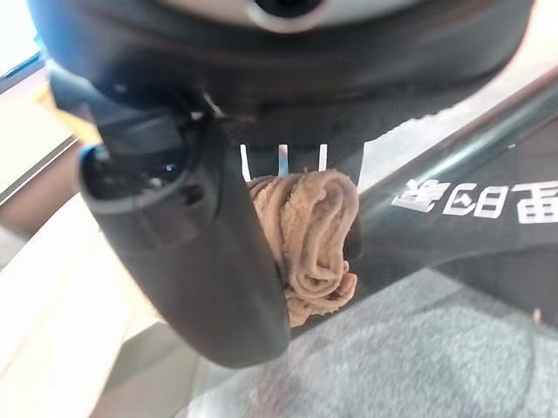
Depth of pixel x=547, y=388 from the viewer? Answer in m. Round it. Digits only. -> 0.28
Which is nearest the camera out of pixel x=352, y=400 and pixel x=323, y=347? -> pixel x=352, y=400
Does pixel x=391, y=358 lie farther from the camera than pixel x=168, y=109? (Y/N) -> Y
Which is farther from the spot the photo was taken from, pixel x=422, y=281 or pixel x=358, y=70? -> pixel x=422, y=281
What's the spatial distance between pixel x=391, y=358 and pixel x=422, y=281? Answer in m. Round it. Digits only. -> 0.13
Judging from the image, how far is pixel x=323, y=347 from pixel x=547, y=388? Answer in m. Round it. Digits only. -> 0.29
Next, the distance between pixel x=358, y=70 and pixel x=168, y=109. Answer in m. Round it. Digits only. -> 0.04
